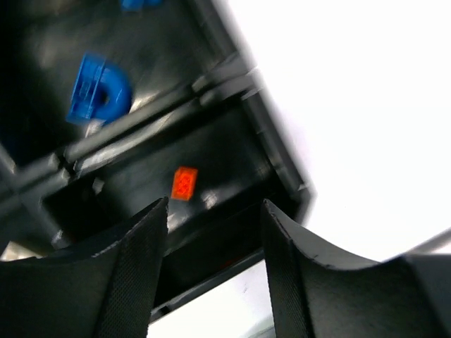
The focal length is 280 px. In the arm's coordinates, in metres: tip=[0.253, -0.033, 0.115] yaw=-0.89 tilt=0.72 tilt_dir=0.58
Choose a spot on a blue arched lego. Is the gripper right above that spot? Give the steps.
Blue arched lego: at (102, 88)
Spot straight below the gripper: (208, 171)
Gap right in the image ≈ -0.085 m
Gap up in the image ≈ 0.070 m
Image right, in the arm's axes = (cos(yaw), sin(yaw)) = (cos(-0.89), sin(-0.89)) = (0.629, -0.777)
Image up, in the arm's axes = (-sin(yaw), cos(yaw)) = (0.777, 0.629)
Move = gap right · image right + gap up · image up = -0.085 · (0.629, -0.777) + 0.070 · (0.777, 0.629) = (0.001, 0.110) m
New position = tip + move = (0.253, -0.033) + (0.001, 0.110) = (0.254, 0.077) m
Length of the move = √(0.001² + 0.110²) = 0.110 m
Lined up (within 0.02 m)? 0.110 ≥ 0.02, so no
